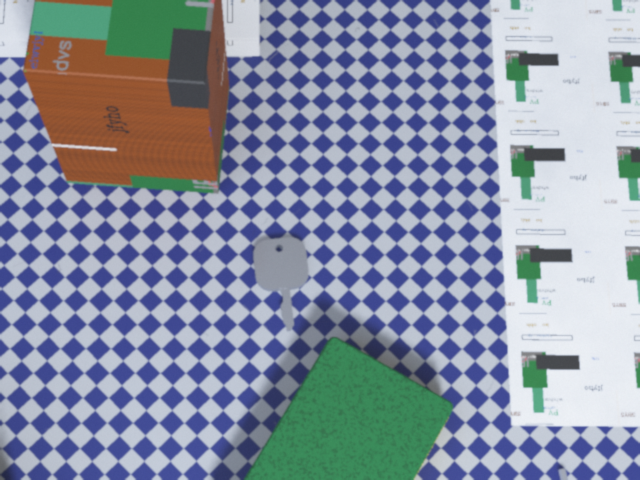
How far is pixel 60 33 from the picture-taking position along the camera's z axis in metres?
0.584

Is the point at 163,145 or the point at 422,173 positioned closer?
the point at 163,145

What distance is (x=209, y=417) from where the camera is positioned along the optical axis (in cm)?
65.4

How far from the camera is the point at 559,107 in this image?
28.30 inches

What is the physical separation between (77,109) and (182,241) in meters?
0.106

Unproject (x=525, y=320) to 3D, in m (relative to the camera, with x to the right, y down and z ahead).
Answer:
(0.106, 0.041, 0.675)

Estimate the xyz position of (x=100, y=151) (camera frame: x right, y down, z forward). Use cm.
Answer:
(-10.9, -4.4, 65.4)

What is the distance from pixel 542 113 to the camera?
2.353ft

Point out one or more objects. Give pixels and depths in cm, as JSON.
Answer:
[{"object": "key", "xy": [281, 270], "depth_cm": 67.8}]

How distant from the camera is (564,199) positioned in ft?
2.296

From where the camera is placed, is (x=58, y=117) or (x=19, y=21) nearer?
(x=58, y=117)

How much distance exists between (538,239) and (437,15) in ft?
0.469

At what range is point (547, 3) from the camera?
2.434 ft

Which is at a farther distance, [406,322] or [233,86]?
[233,86]

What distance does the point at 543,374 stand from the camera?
0.665 metres

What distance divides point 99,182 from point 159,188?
0.104ft

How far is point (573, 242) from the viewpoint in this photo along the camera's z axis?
27.21 inches

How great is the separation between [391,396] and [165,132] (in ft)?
0.548
